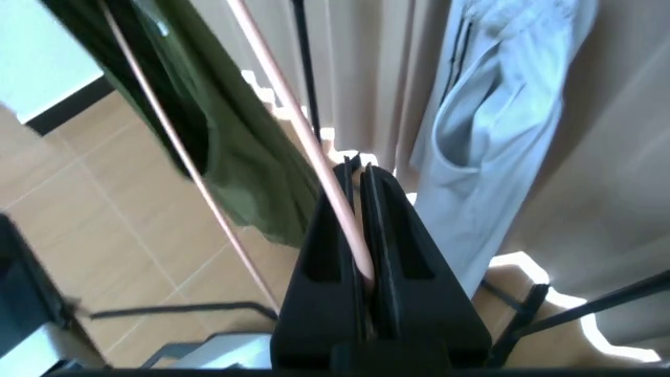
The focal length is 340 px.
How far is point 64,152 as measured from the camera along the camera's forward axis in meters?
1.585

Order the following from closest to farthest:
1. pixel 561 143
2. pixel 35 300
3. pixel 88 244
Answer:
pixel 35 300 < pixel 561 143 < pixel 88 244

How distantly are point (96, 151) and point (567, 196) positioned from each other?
1.817 metres

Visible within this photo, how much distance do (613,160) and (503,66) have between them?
47.9 centimetres

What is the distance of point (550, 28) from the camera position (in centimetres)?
25.5

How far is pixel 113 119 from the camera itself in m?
1.647

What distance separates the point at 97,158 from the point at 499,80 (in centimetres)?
173.5

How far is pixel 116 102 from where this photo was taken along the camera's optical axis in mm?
1698

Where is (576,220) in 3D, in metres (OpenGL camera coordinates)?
(0.567, -0.072, -0.797)

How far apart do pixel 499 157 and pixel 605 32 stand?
333mm

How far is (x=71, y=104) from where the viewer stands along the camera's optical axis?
5.527ft

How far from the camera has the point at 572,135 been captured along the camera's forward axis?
0.635 metres

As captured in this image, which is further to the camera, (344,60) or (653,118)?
(344,60)

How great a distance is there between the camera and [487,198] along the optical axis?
0.376 meters

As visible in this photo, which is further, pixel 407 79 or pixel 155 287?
pixel 155 287

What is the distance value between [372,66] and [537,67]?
1.816 ft

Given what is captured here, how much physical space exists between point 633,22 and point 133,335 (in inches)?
57.40

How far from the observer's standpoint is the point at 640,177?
61.1 cm

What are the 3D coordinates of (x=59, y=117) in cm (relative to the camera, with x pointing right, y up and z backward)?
(-135.5, 35.4, -166.4)

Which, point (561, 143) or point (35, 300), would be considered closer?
point (35, 300)

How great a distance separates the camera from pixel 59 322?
39.1 cm

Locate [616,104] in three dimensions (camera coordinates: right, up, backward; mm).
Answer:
(451, 137, -544)

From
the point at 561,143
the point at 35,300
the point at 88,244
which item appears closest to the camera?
the point at 35,300
